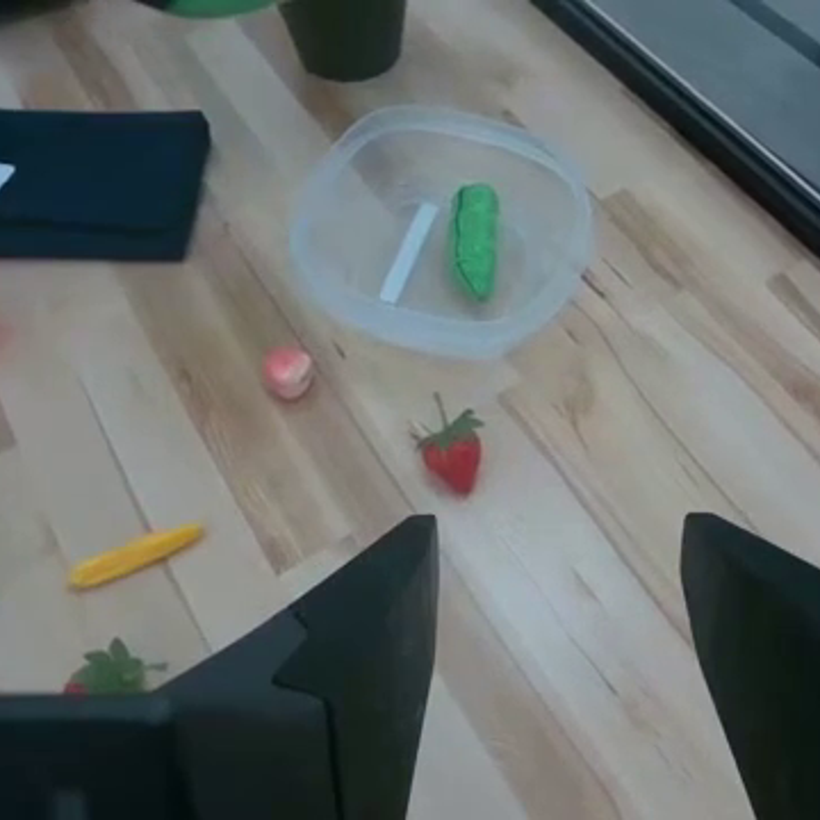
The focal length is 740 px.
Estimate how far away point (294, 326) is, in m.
0.460
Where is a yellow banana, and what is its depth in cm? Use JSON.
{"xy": [153, 547], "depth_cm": 38.0}
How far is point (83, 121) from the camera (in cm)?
52.0
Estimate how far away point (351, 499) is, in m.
0.405
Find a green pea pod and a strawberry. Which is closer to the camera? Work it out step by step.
Green pea pod: at (477, 201), depth: about 47.1 cm
Strawberry: at (452, 445), depth: about 39.6 cm
Comparison: 39.6 < 47.1
Answer: strawberry
